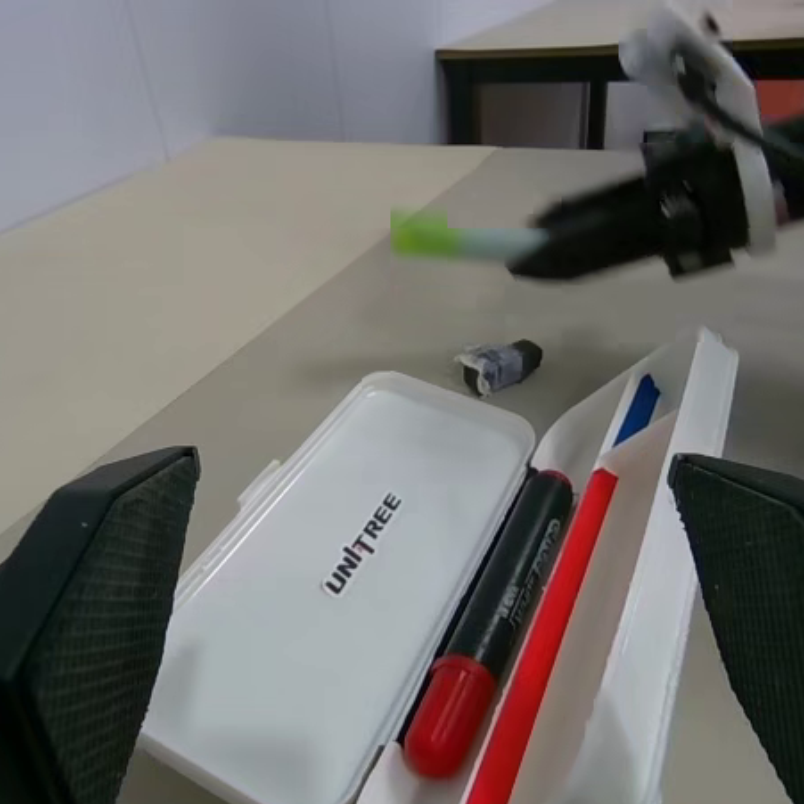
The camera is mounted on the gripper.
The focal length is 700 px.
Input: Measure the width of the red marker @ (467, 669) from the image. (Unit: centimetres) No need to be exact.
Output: Somewhere near 2 centimetres.
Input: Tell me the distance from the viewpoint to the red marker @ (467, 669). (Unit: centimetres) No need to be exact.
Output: Estimated at 20 centimetres.
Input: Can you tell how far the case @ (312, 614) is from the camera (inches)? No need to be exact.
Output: 10 inches.
